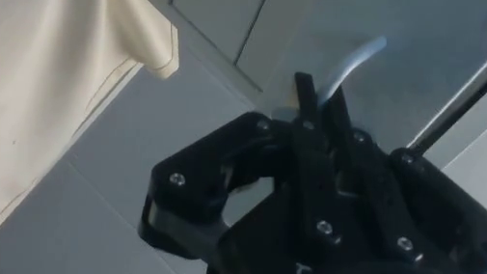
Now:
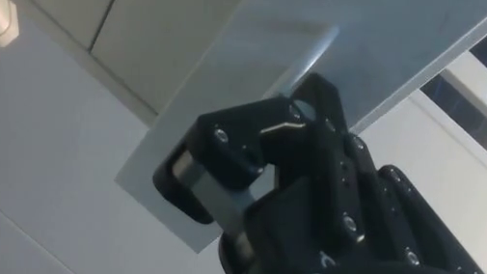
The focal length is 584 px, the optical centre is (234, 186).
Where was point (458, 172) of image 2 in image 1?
out of view
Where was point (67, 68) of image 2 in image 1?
[221, 120]
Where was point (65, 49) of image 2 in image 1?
[213, 64]
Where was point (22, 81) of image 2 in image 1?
[181, 132]
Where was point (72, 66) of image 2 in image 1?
[225, 118]
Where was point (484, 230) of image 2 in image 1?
out of view
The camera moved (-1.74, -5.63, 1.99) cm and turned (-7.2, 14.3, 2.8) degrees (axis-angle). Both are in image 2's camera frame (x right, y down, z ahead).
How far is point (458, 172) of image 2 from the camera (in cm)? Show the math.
Match in image 1: out of view, so can't triangulate
Depth by eye ≈ 130.9 cm
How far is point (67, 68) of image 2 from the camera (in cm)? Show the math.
Match in image 1: (221, 120)
Lens distortion: small
Corrected for the turn = (221, 120) rotated by (7.2, -14.3, -2.8) degrees = (64, 44)
Parallax in y = 44 - 68 = -24 px
Pixels from centre = 44 - 186 = -142 px
Depth = (focal length · move down - pixels from centre · move ahead) / parallax = (584 · (-5.63) - (-142) · 1.99) / (-24) = (-3287.92 - (-282.58)) / (-24) = -3005.34 / (-24) = 125.2 cm
